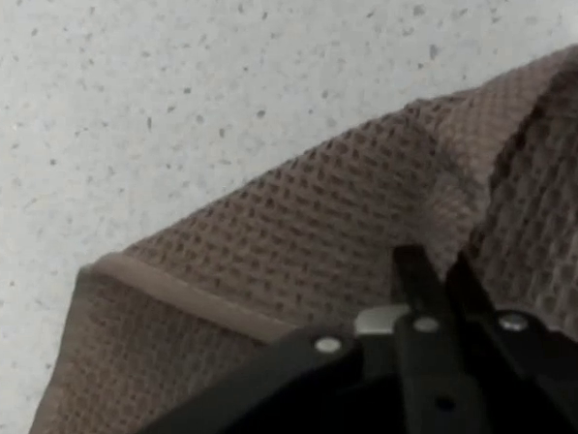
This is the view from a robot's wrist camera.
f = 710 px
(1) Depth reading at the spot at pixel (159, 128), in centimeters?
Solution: 21.8 cm
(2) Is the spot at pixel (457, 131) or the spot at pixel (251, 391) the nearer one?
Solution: The spot at pixel (251, 391)
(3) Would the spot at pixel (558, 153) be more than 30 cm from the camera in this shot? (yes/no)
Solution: No
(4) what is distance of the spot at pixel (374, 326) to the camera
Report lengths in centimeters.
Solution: 12.9 cm
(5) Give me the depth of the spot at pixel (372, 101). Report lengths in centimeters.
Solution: 19.1 cm
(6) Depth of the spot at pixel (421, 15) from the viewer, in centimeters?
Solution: 18.7 cm
